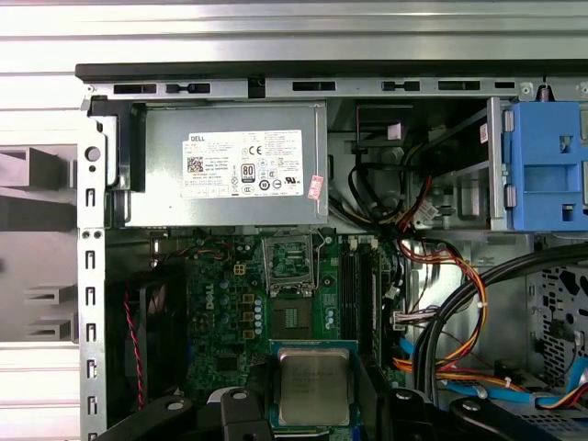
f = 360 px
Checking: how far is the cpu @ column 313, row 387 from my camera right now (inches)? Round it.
6
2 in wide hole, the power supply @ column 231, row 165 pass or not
No.
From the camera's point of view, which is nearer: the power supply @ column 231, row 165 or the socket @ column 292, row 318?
power supply
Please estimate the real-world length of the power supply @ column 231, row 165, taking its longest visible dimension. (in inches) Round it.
5
